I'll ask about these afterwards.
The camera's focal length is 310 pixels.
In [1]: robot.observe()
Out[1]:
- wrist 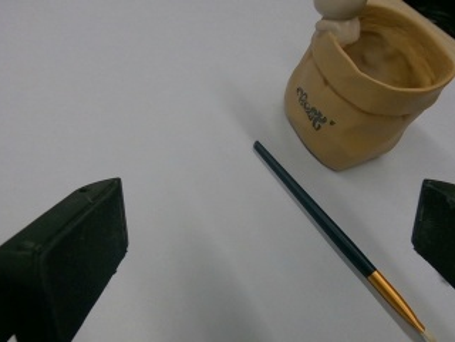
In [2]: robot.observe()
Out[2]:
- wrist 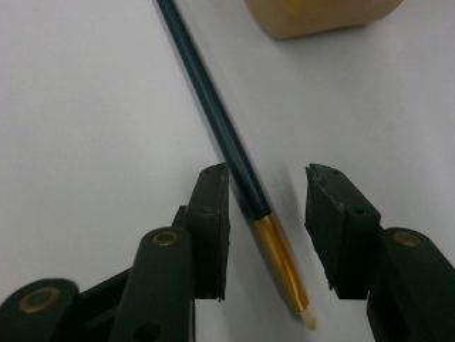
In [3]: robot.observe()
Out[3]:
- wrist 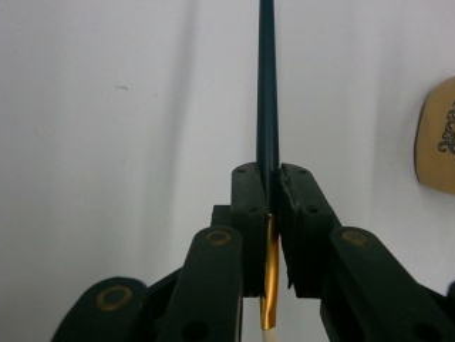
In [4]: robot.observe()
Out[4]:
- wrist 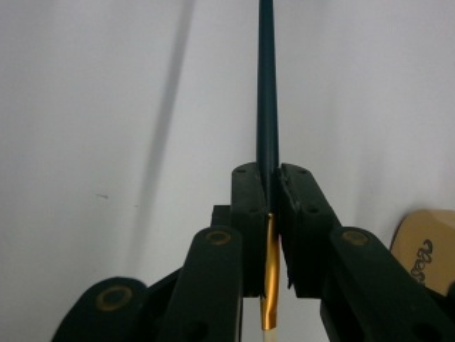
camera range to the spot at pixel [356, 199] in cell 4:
8 inches.
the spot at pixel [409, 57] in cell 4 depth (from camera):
9 inches.
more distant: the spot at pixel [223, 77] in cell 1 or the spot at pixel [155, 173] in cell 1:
The spot at pixel [223, 77] in cell 1.
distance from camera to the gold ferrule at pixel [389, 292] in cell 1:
6 inches.
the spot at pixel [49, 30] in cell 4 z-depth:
7 inches.
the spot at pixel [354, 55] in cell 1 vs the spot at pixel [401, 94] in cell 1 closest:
The spot at pixel [401, 94] in cell 1.
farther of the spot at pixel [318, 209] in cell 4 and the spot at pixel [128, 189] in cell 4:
The spot at pixel [128, 189] in cell 4.
